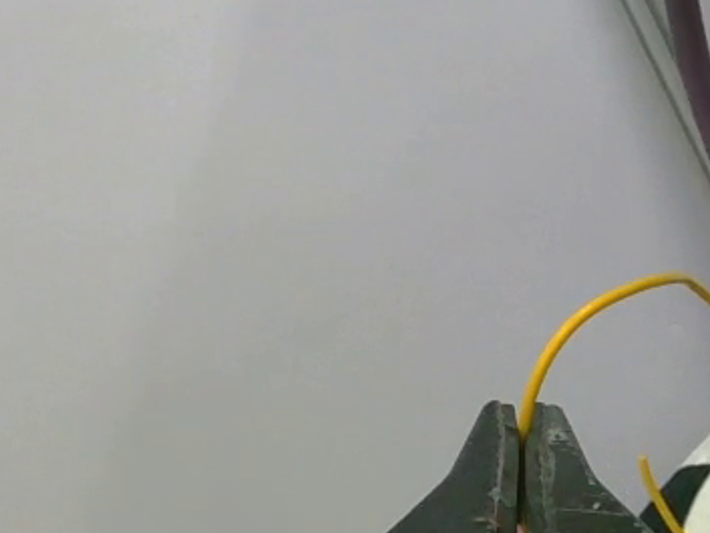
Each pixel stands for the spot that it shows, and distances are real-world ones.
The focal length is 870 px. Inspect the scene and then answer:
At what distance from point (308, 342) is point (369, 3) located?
0.27 meters

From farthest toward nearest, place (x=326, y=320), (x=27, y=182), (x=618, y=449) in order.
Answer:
(x=618, y=449) > (x=326, y=320) > (x=27, y=182)

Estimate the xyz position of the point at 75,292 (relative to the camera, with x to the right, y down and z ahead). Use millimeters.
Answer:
(-189, 19, 650)

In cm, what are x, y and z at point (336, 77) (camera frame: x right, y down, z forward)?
(-1.1, -14.6, 70.1)

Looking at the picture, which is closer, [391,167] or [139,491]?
[139,491]

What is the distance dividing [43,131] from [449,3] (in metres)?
0.32

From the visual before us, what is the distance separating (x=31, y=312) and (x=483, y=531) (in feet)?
1.97

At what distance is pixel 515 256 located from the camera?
730 mm

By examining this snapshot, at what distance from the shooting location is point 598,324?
2.445 feet

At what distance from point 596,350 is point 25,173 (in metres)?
0.46

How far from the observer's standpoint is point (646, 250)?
760 mm

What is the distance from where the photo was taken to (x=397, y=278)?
70.5 centimetres

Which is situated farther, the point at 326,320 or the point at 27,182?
the point at 326,320

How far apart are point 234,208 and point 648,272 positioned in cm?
36.3

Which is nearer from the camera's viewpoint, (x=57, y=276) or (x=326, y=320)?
(x=57, y=276)

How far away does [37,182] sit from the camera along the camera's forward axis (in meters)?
0.65

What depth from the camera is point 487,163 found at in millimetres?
727

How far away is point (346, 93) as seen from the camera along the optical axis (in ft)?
2.30

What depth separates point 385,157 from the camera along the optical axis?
70.7cm

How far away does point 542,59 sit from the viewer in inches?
29.21

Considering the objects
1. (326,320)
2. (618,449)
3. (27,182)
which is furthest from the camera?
(618,449)

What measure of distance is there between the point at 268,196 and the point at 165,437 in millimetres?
192

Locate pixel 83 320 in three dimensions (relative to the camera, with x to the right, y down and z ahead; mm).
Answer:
(-184, 39, 651)
